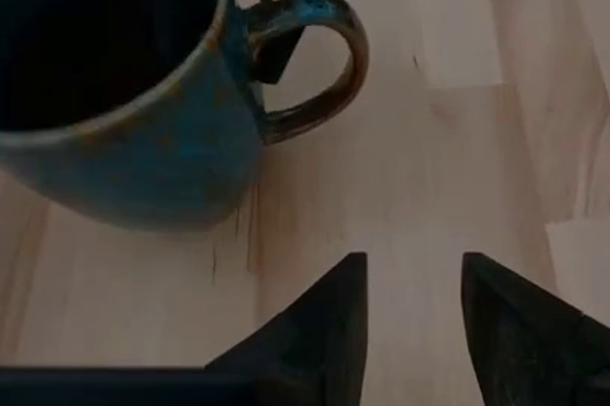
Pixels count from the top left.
The handle closer than 44 mm to the fingertips? Write 1 for yes and 0 for no.
0
What's the left-right separation from the fingertips to the mug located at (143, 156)? No need to be exact. Reply in plain English.
That's 82 mm left.
How far away along the pointing direction is the mug from the gripper fingertips? No need to be exact. Reply in plain English.
Approximately 47 mm.
